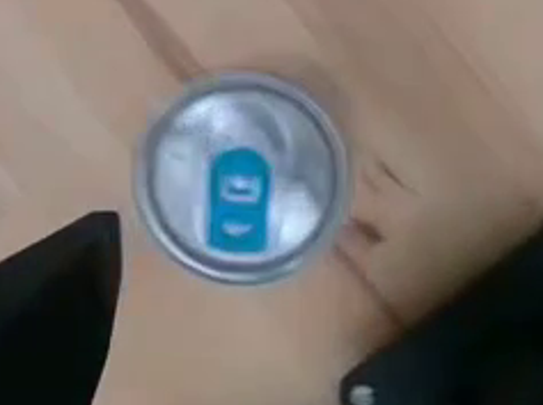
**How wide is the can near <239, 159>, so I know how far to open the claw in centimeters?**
5.1 centimetres

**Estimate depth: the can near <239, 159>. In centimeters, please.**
17.4 centimetres

